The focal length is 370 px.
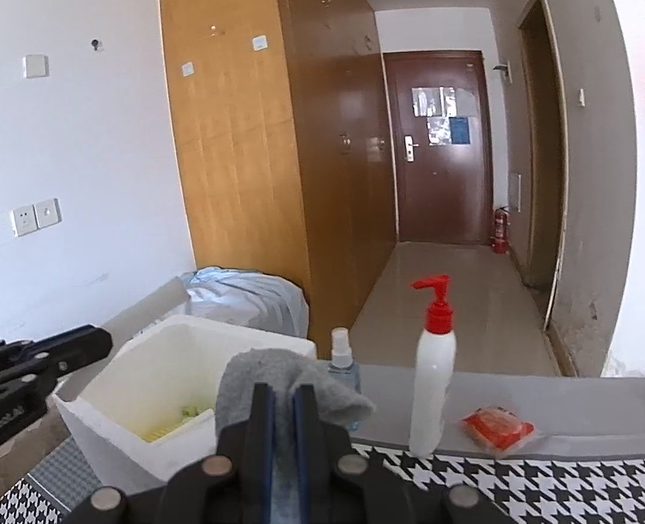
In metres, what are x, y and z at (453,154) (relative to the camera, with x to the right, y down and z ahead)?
(1.348, -1.105, 3.427)

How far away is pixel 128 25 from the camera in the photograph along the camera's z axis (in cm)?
114.1

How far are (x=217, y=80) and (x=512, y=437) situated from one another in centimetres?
153.1

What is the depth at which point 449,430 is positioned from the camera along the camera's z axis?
38.3 cm

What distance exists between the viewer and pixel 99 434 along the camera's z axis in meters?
0.191

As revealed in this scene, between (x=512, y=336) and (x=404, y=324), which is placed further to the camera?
(x=404, y=324)

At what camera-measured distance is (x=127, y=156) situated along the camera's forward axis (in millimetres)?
1249

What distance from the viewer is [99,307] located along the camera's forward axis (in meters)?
1.142

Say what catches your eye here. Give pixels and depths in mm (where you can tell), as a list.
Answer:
- grey cloth (282, 372): 137 mm
- red packet (499, 425): 350 mm
- small spray bottle (342, 360): 388 mm
- houndstooth cloth (549, 496): 261 mm
- white pump bottle (433, 389): 323 mm
- box (116, 419)

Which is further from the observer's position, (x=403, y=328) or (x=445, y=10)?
(x=445, y=10)

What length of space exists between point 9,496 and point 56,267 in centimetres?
90.8

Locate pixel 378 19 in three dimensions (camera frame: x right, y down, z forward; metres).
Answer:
(0.651, -2.563, 3.172)

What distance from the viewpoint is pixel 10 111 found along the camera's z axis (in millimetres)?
742

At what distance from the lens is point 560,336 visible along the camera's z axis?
1.656 metres

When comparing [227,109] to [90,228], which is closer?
[90,228]

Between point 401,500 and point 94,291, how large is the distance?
1347 millimetres

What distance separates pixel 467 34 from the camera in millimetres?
2953

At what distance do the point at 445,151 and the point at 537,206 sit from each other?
1.359m
